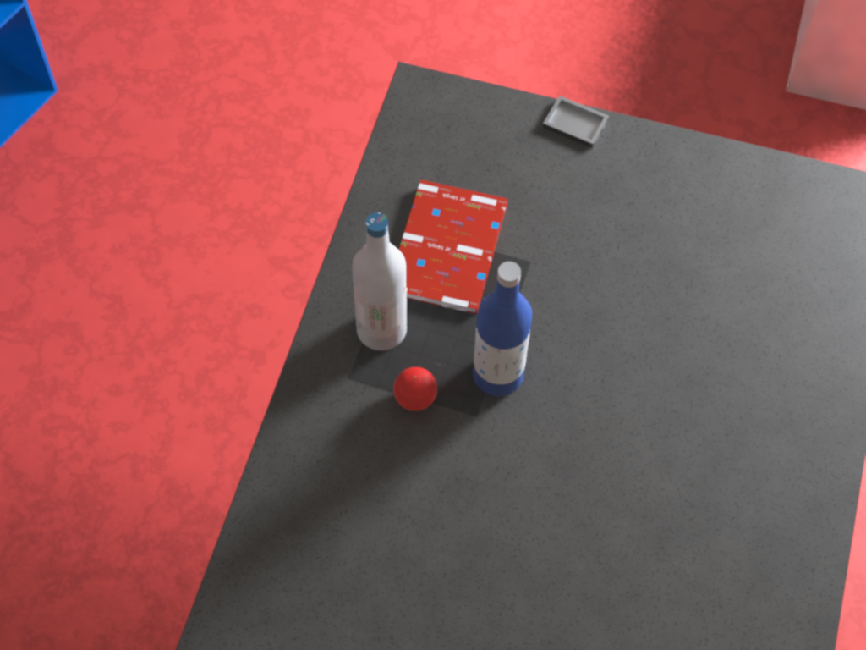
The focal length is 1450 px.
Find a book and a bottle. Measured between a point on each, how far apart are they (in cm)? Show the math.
Book: pixel (451, 245), depth ≈ 226.8 cm
Bottle: pixel (502, 335), depth ≈ 199.6 cm
Gap across the image ≈ 15.5 cm
Depth gap = 226.8 − 199.6 = 27.2 cm
Straight-line distance = √(gap across the image² + depth gap²) = √(15.5² + 27.2²) = 31.3 cm
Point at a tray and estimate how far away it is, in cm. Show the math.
Position in the image: (576, 122)
Opposite edges: (550, 111), (600, 132)
Apparent size = √((600 − 550)² + (132 − 111)²) = 54 px
Physical size ≈ 9.0 cm
Distance = focal length × physical size / apparent size = 1450 × 9.0 / 54 = 241.7 cm
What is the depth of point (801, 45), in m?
3.104
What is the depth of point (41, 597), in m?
2.645
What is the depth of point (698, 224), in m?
2.311
